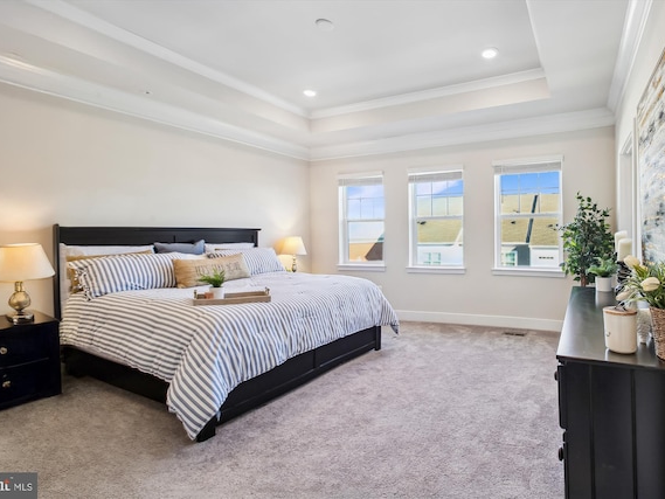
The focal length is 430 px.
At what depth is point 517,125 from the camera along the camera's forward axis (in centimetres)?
509

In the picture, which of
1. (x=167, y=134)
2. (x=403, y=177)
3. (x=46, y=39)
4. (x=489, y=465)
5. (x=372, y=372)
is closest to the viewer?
(x=489, y=465)

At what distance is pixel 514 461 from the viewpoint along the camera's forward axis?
223 cm

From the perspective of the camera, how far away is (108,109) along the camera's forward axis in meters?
3.96

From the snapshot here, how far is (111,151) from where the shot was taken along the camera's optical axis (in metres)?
4.01

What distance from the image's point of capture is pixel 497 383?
3345 mm

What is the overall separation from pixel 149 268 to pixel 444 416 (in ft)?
8.71

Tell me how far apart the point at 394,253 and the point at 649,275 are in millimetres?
4565

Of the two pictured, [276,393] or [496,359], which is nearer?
[276,393]

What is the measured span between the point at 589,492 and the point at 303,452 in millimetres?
1407

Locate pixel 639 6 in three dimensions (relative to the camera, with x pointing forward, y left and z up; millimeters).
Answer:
(2397, -1721, 1361)

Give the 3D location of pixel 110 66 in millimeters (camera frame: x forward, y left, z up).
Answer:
(3317, 1728, 1429)

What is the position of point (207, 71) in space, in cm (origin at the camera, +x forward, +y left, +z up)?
(408, 120, 170)

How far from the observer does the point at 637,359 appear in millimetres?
1378

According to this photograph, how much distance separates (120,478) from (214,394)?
0.57 metres

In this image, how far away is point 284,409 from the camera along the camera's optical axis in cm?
291

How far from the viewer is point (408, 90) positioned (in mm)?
4765

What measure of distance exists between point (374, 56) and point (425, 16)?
0.75m

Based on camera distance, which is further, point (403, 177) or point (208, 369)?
point (403, 177)

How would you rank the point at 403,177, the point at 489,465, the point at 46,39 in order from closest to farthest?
the point at 489,465 → the point at 46,39 → the point at 403,177

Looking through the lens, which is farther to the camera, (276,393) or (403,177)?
(403,177)

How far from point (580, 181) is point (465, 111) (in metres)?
1.55

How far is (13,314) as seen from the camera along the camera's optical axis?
3127 millimetres
